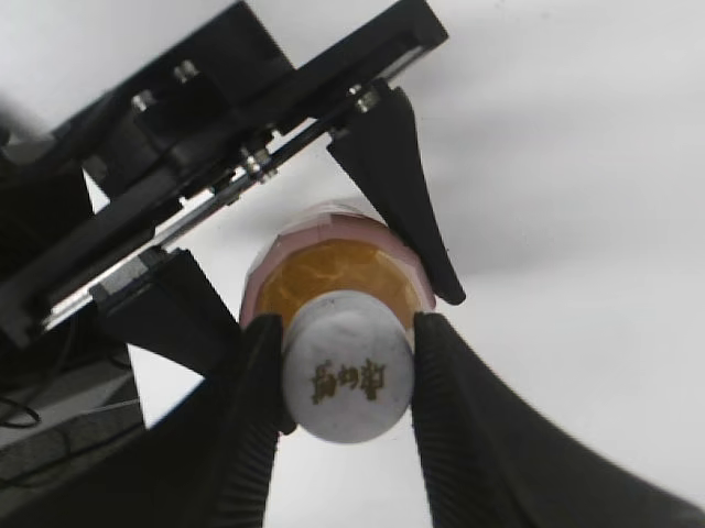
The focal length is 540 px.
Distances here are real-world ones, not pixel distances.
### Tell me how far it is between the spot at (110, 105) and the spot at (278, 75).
4.3 cm.

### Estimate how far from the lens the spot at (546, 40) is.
32.3 cm.

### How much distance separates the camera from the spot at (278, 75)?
14.7 cm.

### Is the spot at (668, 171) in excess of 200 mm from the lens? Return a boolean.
True

